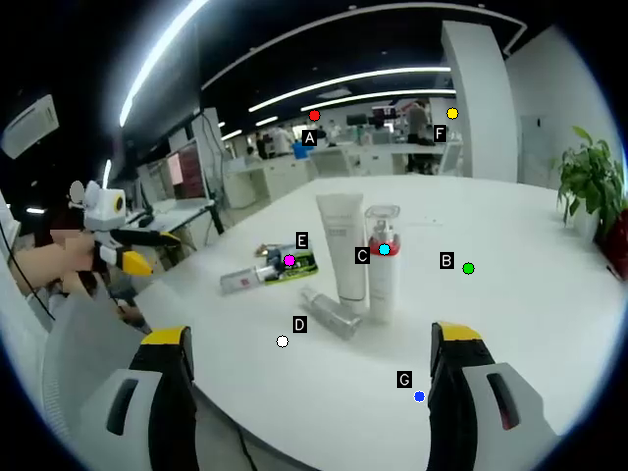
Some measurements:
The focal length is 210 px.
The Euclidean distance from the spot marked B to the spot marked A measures 6333 millimeters.
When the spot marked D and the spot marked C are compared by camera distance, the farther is the spot marked D.
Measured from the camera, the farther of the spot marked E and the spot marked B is the spot marked E.
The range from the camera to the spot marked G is 159 millimeters.
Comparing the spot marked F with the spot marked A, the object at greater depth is the spot marked A.
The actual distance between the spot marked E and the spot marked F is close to 6173 millimeters.
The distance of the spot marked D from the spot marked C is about 200 millimeters.
